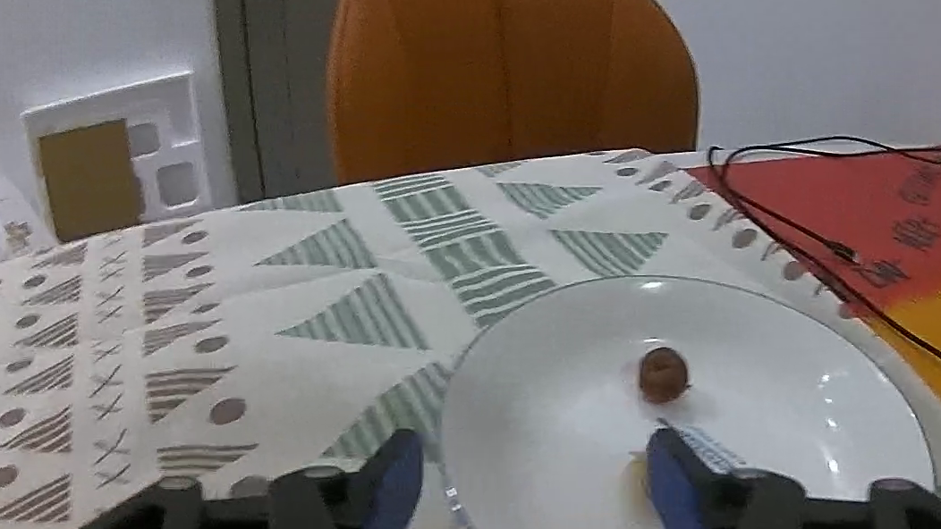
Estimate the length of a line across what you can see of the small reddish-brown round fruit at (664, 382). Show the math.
Real size: about 2.6 cm
Opposite edges: (664, 347), (664, 403)
Size in the image = 403 - 347 = 56 px
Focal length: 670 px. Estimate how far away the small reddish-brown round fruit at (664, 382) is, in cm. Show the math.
Depth = focal length * real size / size in the image = 670 * 2.6 / 56 = 31.1 cm
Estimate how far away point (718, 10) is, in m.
1.148
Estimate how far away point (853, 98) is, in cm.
91.9
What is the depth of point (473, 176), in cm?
50.8
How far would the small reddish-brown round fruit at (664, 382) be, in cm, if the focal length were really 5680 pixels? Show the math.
Depth = focal length * real size / size in the image = 5680 * 2.6 / 56 = 263.7 cm
